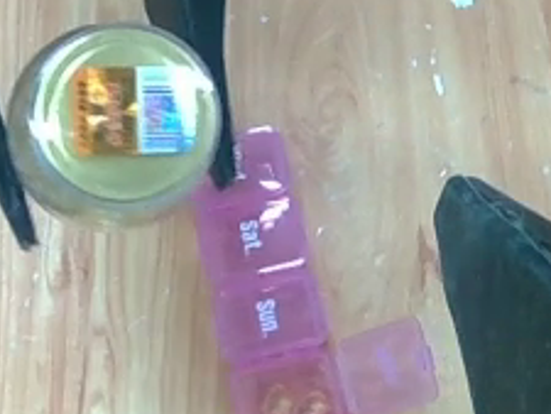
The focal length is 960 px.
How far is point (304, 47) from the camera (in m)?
0.408
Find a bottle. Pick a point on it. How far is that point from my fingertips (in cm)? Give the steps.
Where the fingertips would meet: at (152, 202), depth ≈ 14.9 cm
Bottle: at (116, 106), depth ≈ 19.4 cm
Forward = object depth - fingertip depth = 19.4 - 14.9 = 4.5 cm
Right of the fingertips ≈ -0.9 cm
Down from the fingertips ≈ -1.4 cm
Distance = √(forward² + right² + down²) = √(4.5² + (-0.9)² + (-1.4)²) = 4.8 cm
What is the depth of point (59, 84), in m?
0.196
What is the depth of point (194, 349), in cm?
36.5
